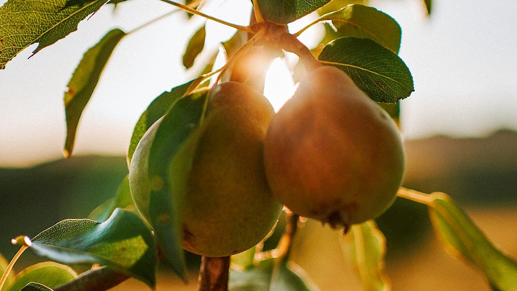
distance camera to the leaf with holes seen at (103,244): 246mm.
which nearer the surface at (92,73) vs the green leaf seen at (173,174): The green leaf seen at (173,174).
the surface at (363,146) range from camera: 222mm.
greater camera distance (the surface at (351,52), the brown ripe pear seen at (224,175)): The surface at (351,52).
viewer distance to the surface at (250,180): 246mm.
